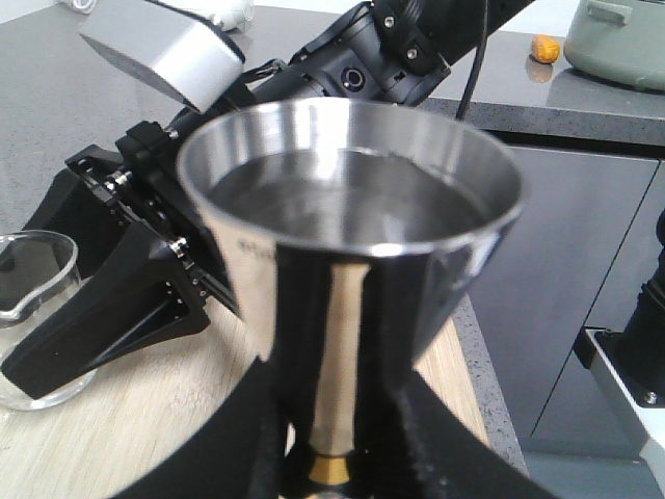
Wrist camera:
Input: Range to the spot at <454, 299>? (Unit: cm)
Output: Its depth is about 6.7 cm.
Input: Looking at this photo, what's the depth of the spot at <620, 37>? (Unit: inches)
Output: About 32.3 in.
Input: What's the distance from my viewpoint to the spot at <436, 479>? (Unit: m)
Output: About 0.063 m from the camera.
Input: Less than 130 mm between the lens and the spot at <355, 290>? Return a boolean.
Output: True
